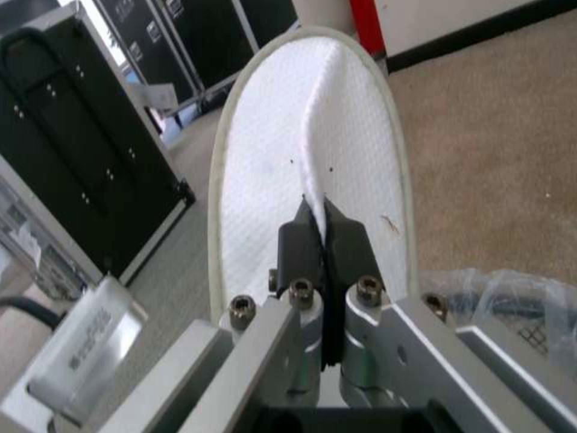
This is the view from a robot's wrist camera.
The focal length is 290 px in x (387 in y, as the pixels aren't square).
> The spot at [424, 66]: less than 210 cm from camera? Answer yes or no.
Yes.
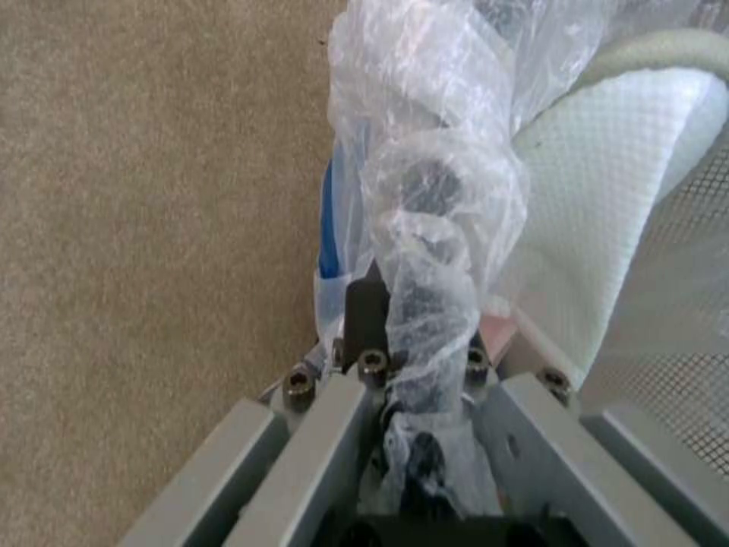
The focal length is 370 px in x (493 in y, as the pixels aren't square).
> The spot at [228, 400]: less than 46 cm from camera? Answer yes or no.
Yes.
